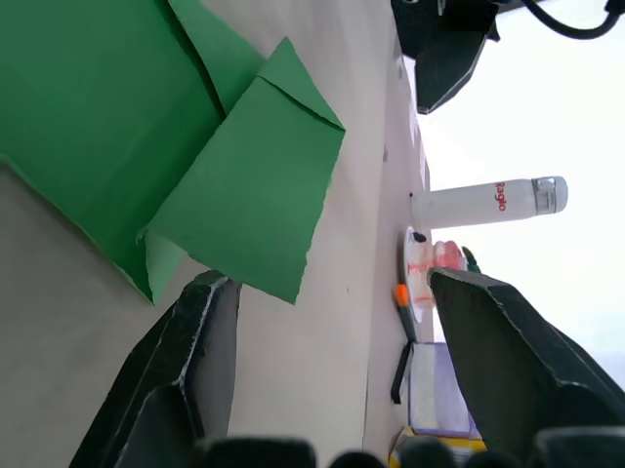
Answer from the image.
From where the picture was taken, the spot at pixel (301, 114) is about 0.162 m away.
Measured from the camera, the closer of the spot at pixel (272, 143) and the spot at pixel (248, 199) is the spot at pixel (248, 199).
The estimated depth of the spot at pixel (230, 366) from the camera is 0.086 m.
The z-distance from the camera to the spot at pixel (117, 272) is 0.088 m.
In this image, the depth of the spot at pixel (240, 92) is roughly 0.147 m.
Measured in 3D, the distance from the spot at pixel (272, 143) to the spot at pixel (301, 114) is 0.028 m.
The camera's distance to the spot at pixel (500, 334) comes out to 0.069 m.
The real-world distance between the spot at pixel (248, 199) and the spot at pixel (240, 92) is approximately 0.052 m.
